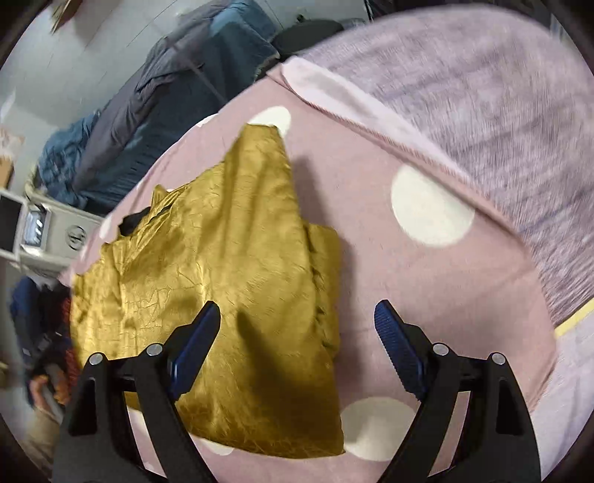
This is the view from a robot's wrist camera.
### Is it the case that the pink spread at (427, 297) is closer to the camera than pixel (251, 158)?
Yes.

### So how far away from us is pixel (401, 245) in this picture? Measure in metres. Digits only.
0.156

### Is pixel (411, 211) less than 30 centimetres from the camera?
Yes.

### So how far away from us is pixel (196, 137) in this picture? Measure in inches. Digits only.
12.7

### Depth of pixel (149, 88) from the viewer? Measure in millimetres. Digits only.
536

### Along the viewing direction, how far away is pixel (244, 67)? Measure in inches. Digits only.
24.9

